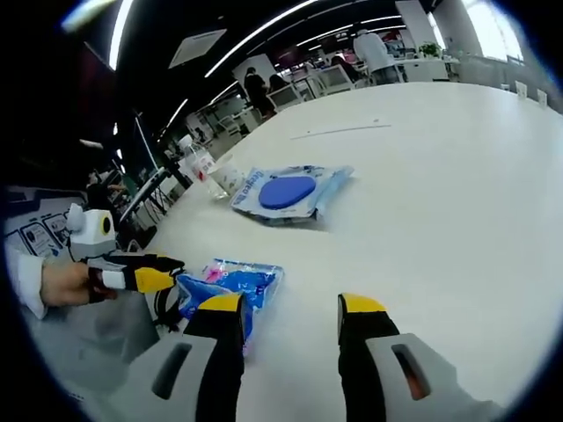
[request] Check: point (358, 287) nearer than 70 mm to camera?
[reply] No.
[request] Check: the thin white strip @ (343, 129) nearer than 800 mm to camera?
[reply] Yes.
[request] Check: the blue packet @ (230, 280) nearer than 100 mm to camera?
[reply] No.
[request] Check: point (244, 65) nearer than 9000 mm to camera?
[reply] Yes.
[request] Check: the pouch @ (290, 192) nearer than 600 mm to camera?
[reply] Yes.
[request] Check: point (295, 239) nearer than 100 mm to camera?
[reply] No.
